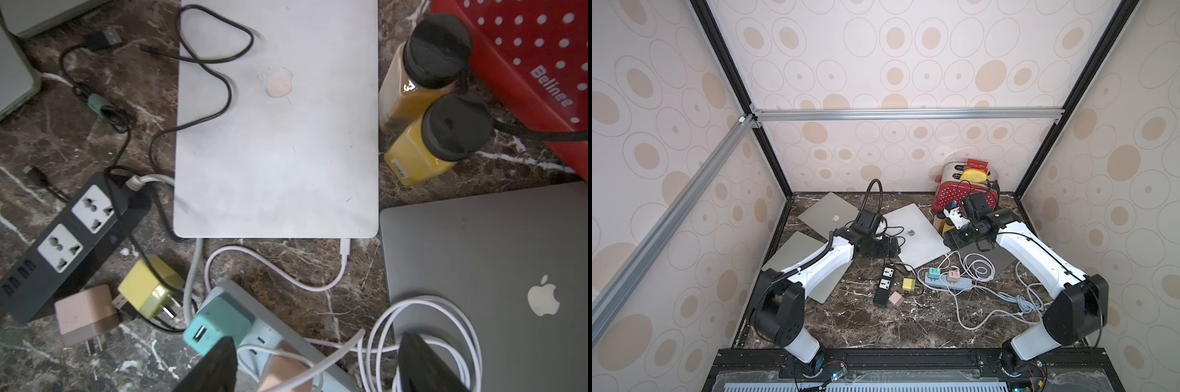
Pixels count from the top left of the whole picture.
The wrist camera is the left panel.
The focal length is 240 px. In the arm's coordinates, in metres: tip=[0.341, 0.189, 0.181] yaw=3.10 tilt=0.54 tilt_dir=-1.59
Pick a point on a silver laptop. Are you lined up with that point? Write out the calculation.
Silver laptop: pixel (278, 145)
Spot straight below the gripper: (321, 272)
Gap right in the picture ≈ -0.046 m
Gap up in the picture ≈ 0.125 m
Picture right, in the arm's axes = (cos(yaw), sin(yaw)) = (cos(3.10), sin(3.10)) = (-0.999, 0.042)
Picture up, in the arm's axes = (-sin(yaw), cos(yaw)) = (-0.042, -0.999)
Move = gap right · picture right + gap up · picture up = -0.046 · (-0.999, 0.042) + 0.125 · (-0.042, -0.999) = (0.041, -0.127) m
Goal = tip + move = (0.341, 0.189) + (0.041, -0.127) = (0.382, 0.062) m
Length of the move = √(0.041² + (-0.127)²) = 0.133 m
Lined up (within 0.02 m)? 0.133 ≥ 0.02, so no
